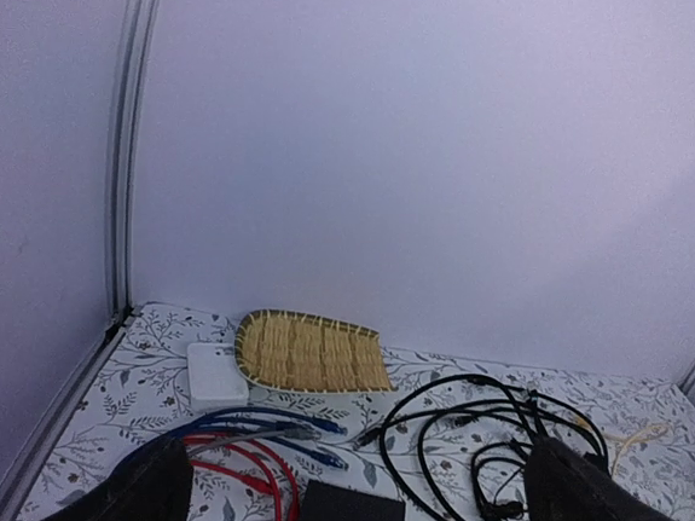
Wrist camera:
How far is the spot at (x=347, y=256) beyond the spot at (x=498, y=76) as seen from the camera?
A: 0.11 metres
B: 0.22 metres

A

Relative to the camera, is the spot at (x=248, y=473) farther off than the spot at (x=345, y=369)?
A: Yes
B: No

B

If I'm looking through this camera, how far away is the spot at (x=684, y=249)?
A: 0.59 metres
B: 0.35 metres

A

